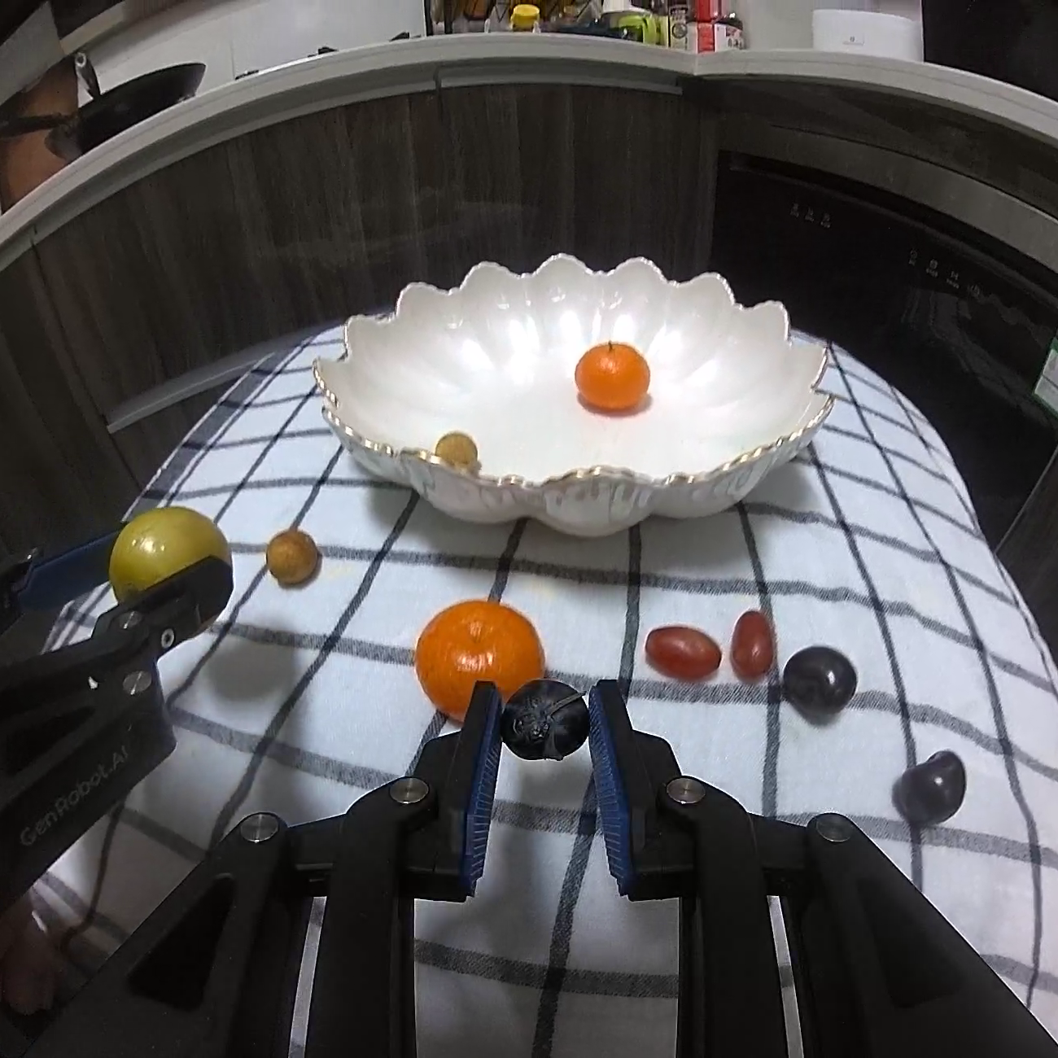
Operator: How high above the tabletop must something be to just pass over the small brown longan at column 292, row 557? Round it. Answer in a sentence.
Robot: Measured up from the tabletop, the highest point of the small brown longan at column 292, row 557 is at 2 cm.
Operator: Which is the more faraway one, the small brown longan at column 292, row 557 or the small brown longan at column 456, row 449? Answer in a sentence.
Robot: Between the small brown longan at column 292, row 557 and the small brown longan at column 456, row 449, the more distant from the lens is the small brown longan at column 456, row 449.
